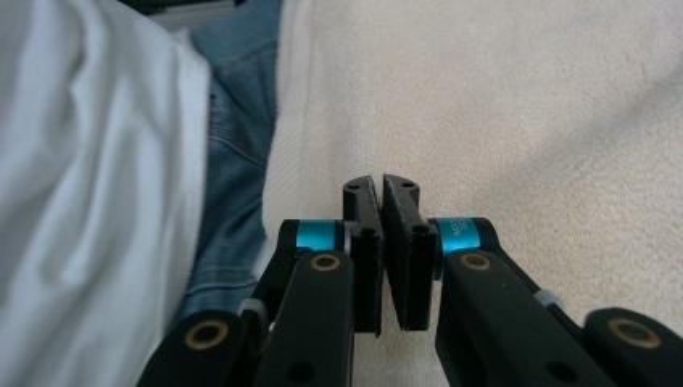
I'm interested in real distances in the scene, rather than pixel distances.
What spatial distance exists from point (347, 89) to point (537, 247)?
11.4 centimetres

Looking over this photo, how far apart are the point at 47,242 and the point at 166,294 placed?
62mm

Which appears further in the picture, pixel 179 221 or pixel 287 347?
pixel 179 221

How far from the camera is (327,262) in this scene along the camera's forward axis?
75 millimetres

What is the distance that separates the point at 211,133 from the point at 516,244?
204mm

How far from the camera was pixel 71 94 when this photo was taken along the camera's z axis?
192 millimetres

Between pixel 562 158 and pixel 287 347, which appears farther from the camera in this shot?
pixel 562 158

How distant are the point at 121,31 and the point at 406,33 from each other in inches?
7.74

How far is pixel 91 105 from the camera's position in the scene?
0.628 feet

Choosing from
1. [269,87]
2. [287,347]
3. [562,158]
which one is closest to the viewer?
[287,347]

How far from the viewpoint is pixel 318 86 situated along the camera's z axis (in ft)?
0.60

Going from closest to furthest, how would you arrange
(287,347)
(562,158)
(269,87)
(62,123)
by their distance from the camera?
(287,347) < (562,158) < (62,123) < (269,87)

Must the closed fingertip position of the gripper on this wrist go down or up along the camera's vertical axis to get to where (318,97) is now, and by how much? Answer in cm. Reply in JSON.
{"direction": "up", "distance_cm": 5.8}

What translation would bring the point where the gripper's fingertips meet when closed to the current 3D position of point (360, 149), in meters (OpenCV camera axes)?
(0.000, -0.029, 0.049)

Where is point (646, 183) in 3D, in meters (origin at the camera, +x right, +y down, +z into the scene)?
(0.123, -0.005, 0.139)

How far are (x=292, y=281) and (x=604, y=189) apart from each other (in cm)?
13.7

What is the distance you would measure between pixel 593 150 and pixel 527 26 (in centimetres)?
8.6

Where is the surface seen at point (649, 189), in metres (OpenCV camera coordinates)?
(0.123, -0.002, 0.137)

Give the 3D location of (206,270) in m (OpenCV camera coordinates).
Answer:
(-0.081, 0.046, 0.211)

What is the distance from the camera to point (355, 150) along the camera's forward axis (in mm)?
162

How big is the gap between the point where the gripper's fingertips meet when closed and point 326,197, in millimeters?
44

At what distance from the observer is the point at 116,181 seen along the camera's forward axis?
192 mm

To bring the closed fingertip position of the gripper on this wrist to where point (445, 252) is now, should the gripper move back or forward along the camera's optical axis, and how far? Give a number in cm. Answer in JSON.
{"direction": "back", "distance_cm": 3.1}

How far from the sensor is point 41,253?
0.16m

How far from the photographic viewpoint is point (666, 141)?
0.15 metres

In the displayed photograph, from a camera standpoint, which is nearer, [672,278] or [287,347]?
[287,347]

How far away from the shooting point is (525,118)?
6.33 inches
